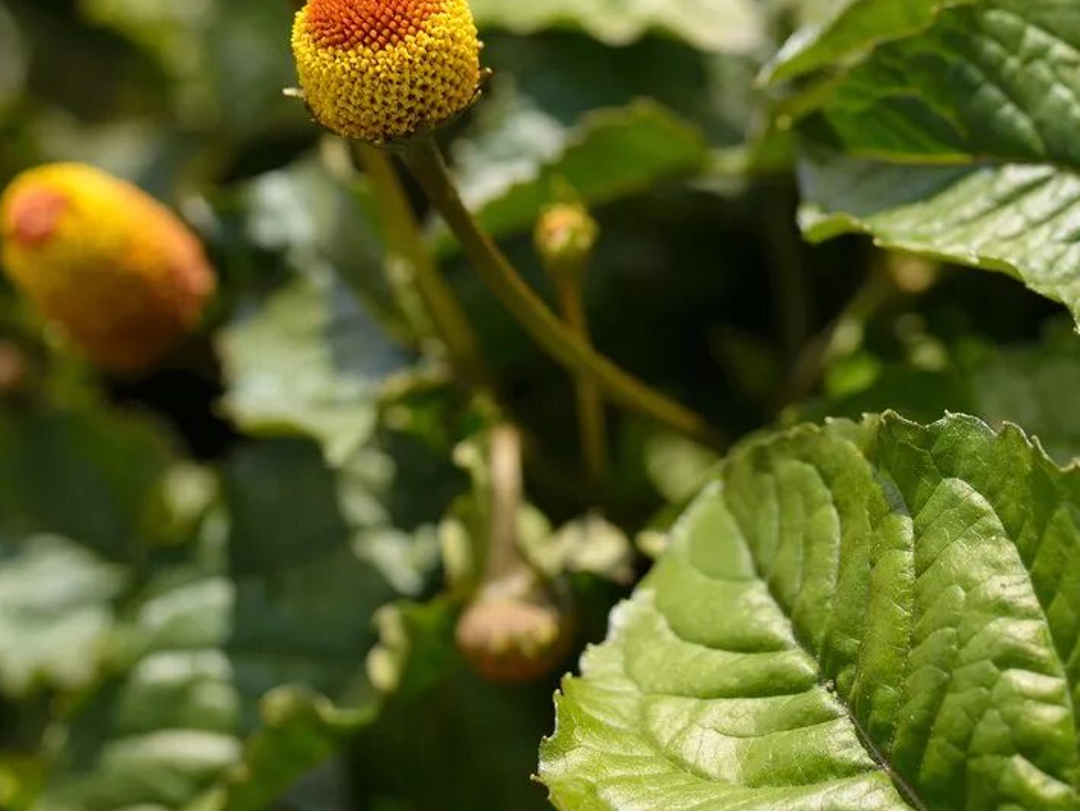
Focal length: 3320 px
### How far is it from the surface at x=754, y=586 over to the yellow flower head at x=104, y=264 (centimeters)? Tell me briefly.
Approximately 8.1 centimeters.

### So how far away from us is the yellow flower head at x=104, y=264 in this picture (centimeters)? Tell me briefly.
It's about 31.7 centimeters away.

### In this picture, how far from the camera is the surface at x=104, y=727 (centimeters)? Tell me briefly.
Depth: 31.3 centimeters.

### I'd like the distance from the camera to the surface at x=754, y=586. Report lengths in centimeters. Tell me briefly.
The depth is 27.0 centimeters.

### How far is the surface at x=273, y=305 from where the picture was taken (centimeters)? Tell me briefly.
32.9 centimeters, roughly.

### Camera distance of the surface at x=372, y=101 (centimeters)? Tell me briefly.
About 26.4 centimeters from the camera.

